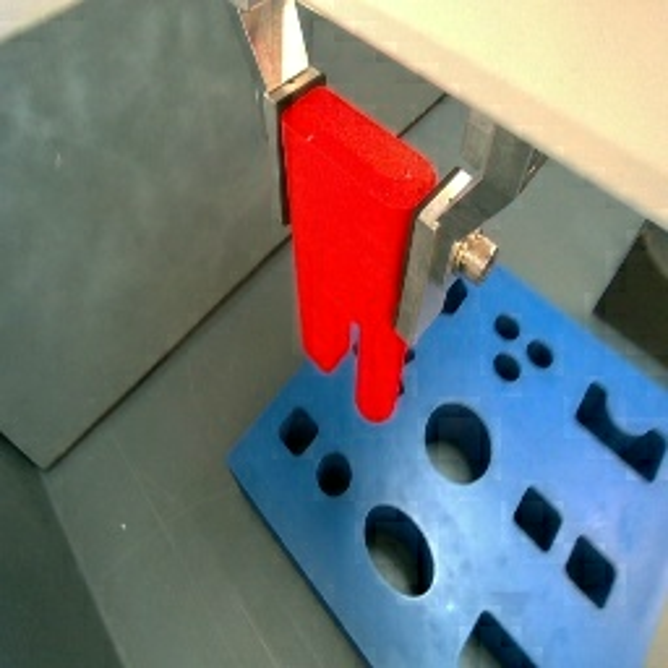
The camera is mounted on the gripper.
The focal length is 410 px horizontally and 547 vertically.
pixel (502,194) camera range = 97 millimetres
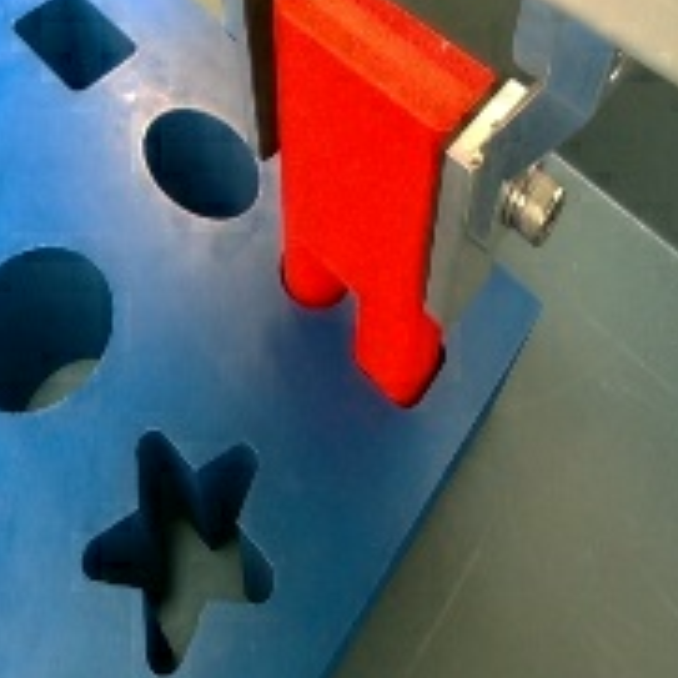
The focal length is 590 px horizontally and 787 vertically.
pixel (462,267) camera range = 118 millimetres
